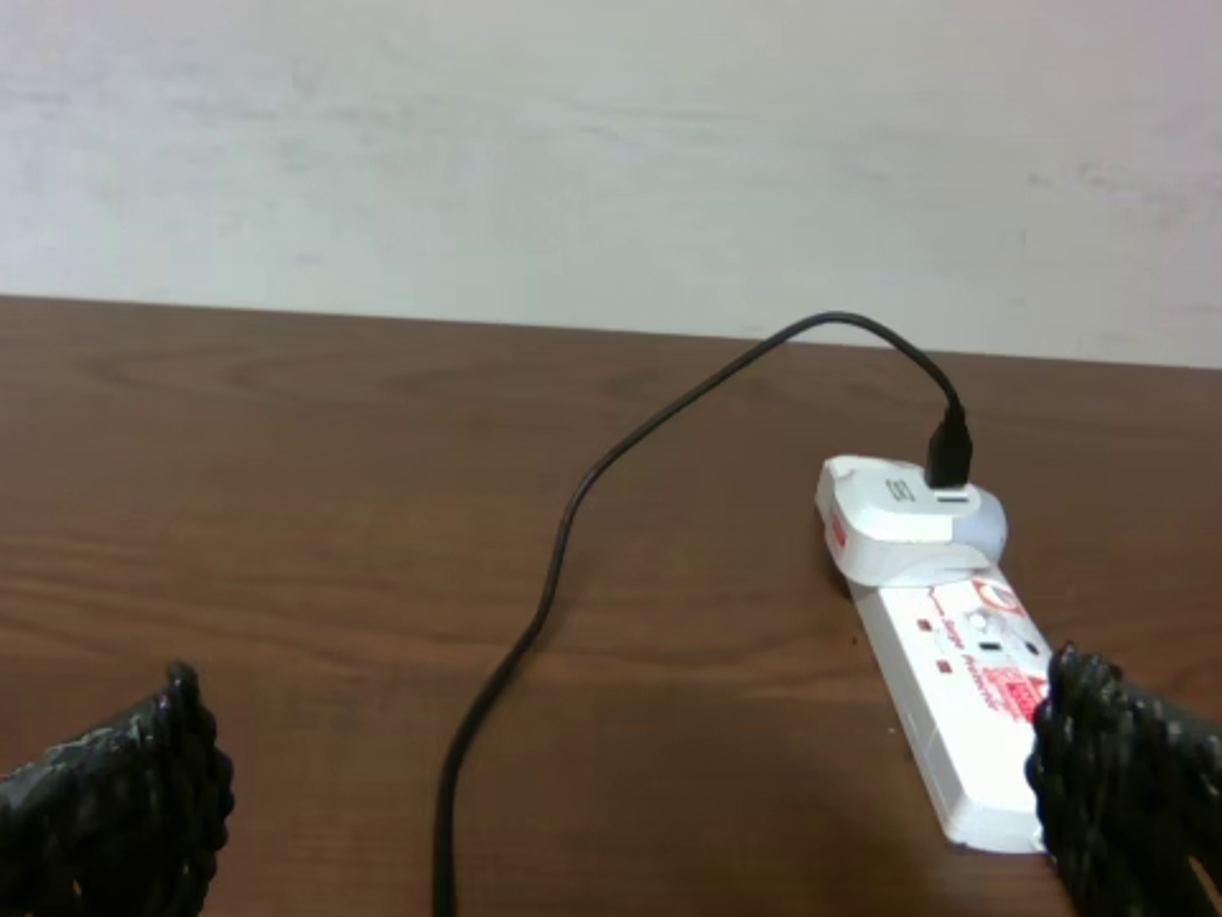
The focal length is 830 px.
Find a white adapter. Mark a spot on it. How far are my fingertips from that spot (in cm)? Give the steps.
Where the fingertips would meet: pixel (609, 758), depth ~ 9.5 cm
White adapter: pixel (915, 538), depth ~ 32.9 cm
Forward = object depth - fingertip depth = 32.9 - 9.5 = 23.4 cm
Right of the fingertips ~ 12.2 cm
Down from the fingertips ~ -0.1 cm
Straight-line distance = sqrt(forward**2 + right**2 + down**2) = sqrt(23.4**2 + 12.2**2 + (-0.1)**2) = 26.4 cm
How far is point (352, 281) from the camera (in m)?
0.604
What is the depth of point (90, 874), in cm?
7.5
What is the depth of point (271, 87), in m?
0.537
